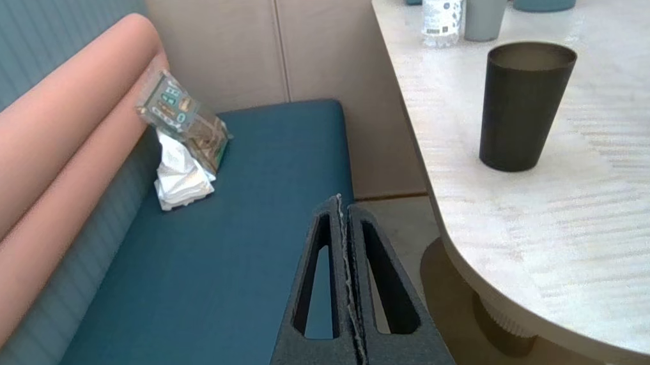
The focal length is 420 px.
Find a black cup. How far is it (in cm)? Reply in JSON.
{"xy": [524, 103], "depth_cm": 39.8}
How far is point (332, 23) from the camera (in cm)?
139.3
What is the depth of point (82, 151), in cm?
82.5
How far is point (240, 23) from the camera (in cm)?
139.7
